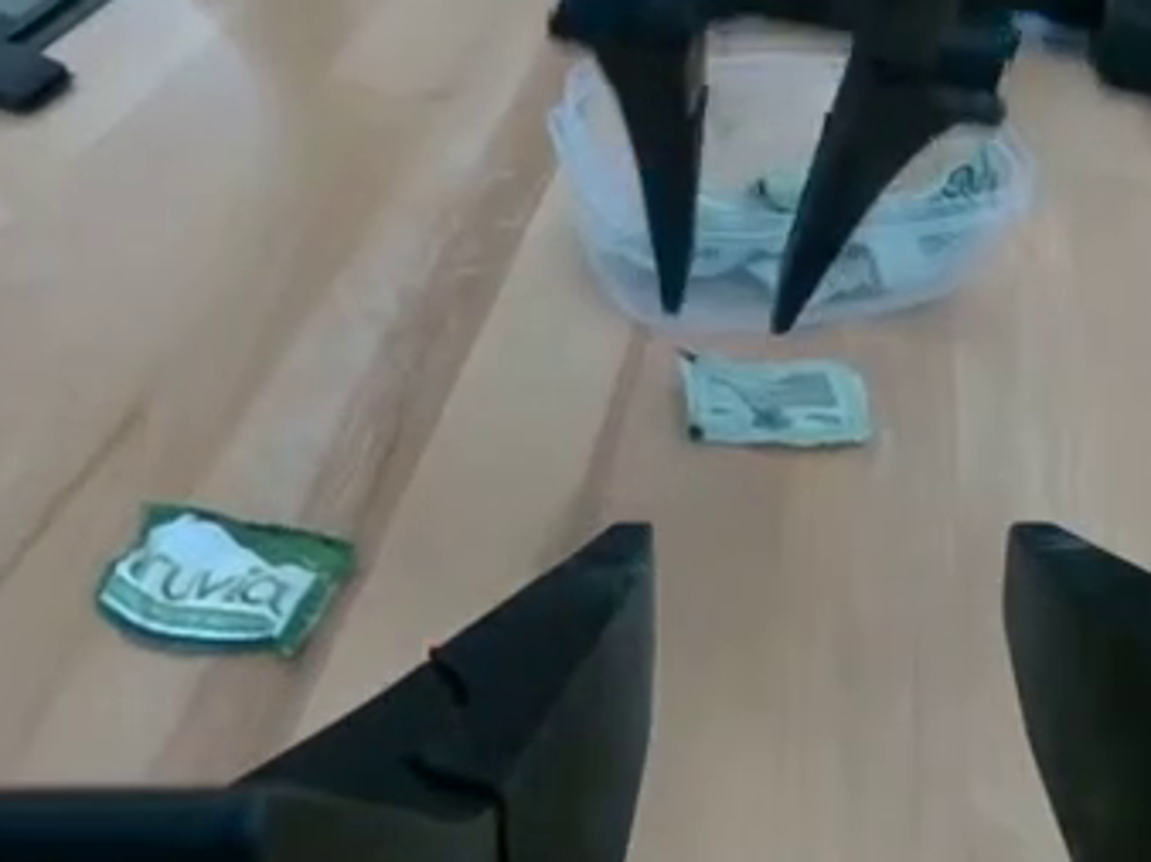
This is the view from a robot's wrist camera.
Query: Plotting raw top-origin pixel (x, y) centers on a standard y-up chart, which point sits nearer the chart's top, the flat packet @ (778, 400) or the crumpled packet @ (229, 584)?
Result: the crumpled packet
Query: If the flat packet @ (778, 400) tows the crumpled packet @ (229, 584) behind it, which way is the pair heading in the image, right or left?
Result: right
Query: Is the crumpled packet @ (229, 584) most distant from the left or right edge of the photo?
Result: right
